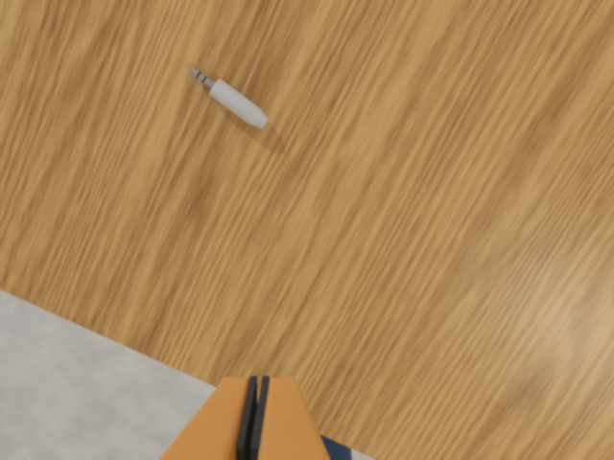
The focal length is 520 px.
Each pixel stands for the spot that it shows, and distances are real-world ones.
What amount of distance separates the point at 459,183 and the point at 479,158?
0.02 metres

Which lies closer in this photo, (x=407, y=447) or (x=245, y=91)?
(x=245, y=91)

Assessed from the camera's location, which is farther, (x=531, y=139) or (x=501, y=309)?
(x=501, y=309)

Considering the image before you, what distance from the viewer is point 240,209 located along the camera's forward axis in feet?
0.90

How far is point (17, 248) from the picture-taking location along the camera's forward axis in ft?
0.93

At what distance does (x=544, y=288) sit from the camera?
28.1cm

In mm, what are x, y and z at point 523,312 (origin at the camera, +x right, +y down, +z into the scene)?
(119, 46, 285)

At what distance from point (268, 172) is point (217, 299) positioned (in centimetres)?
7.7

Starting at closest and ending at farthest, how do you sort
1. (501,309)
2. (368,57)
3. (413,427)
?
(368,57)
(501,309)
(413,427)

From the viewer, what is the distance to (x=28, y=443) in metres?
1.32

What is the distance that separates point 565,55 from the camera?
251 mm

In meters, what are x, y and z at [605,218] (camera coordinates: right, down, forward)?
(0.156, -0.006, 0.270)

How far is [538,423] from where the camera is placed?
0.989ft

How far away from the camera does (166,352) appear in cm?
29.6

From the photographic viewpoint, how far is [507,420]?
0.30 m

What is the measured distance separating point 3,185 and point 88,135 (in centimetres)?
5.5

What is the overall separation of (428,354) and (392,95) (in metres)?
0.14
